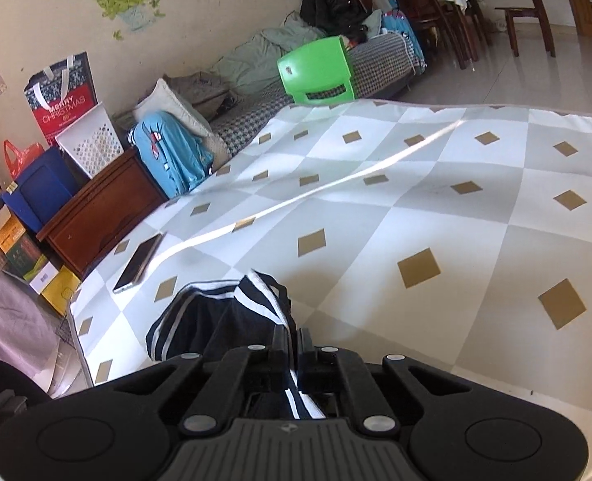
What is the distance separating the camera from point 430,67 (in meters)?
1.916

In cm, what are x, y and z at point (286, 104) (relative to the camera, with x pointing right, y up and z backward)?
(-3.3, 50.7, -106.4)

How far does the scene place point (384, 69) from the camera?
139.8 cm

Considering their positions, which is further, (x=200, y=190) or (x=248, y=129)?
(x=248, y=129)

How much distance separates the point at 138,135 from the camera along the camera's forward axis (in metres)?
0.890

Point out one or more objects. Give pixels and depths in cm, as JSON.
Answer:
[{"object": "slim silver-edged phone", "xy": [138, 261], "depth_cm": 58.8}]

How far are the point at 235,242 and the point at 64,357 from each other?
96.9 cm

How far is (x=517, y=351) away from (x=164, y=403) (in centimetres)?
26.6

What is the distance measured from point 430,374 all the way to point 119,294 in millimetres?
612

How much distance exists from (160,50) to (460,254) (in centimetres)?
166.6

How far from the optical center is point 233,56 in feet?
4.757

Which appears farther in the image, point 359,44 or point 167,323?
point 359,44

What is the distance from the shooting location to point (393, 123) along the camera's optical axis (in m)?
0.720

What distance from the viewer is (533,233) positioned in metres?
0.272

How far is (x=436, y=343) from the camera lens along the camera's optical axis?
246 millimetres

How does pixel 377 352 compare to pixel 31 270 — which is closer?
pixel 377 352

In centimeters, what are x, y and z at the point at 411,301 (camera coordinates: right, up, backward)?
(12.0, -6.1, -29.5)

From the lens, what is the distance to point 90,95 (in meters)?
0.806
